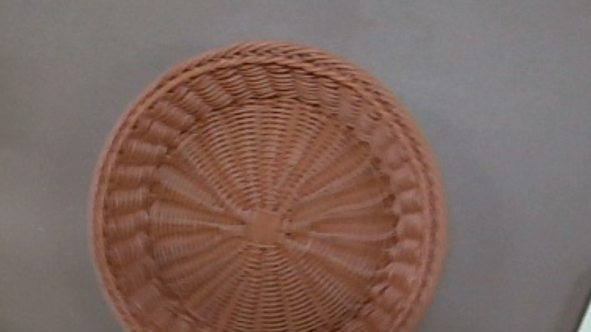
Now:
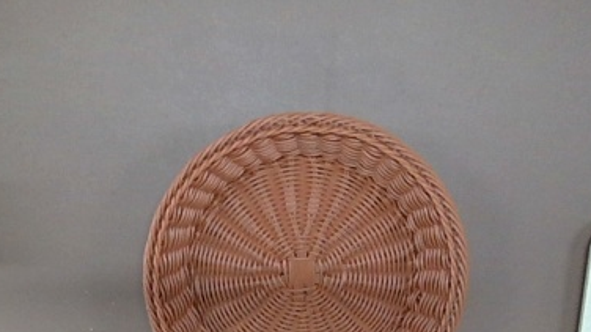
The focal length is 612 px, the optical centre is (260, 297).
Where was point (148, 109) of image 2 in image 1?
[152, 10]
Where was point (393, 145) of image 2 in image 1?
[392, 107]
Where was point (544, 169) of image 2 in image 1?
[567, 187]
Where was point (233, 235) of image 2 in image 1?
[204, 167]
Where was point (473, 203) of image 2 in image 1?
[475, 204]
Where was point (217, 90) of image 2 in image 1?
[228, 7]
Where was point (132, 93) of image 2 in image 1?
out of view
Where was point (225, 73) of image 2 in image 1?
out of view
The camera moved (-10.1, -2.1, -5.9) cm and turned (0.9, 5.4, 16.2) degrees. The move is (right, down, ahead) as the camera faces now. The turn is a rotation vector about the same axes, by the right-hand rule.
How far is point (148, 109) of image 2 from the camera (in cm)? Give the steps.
Same point in image 1: (152, 10)
Lens distortion: small
Without the rotation = (152, 10) rotated by (-0.9, -5.4, -16.2) degrees = (16, 64)
Disparity in x = 16 − 148 = -132 px
Pixels from centre = 16 − 260 = -244 px
Depth = (focal length × move right − pixels from centre × move ahead) / disparity = (612 × (-10.1) − (-244) × (-5.9)) / (-132) = (-6181.2 − 1439.6) / (-132) = -7620.8 / (-132) = 57.7 cm
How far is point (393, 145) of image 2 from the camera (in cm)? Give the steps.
Same point in image 1: (392, 107)
Lens distortion: small
Without the rotation = (392, 107) rotated by (-0.9, -5.4, -16.2) degrees = (277, 99)
Disparity in x = 277 − 393 = -116 px
Pixels from centre = 277 − 260 = 17 px
Depth = (focal length × move right − pixels from centre × move ahead) / disparity = (612 × (-10.1) − 17 × (-5.9)) / (-116) = (-6181.2 − (-100.3)) / (-116) = -6080.9 / (-116) = 52.4 cm
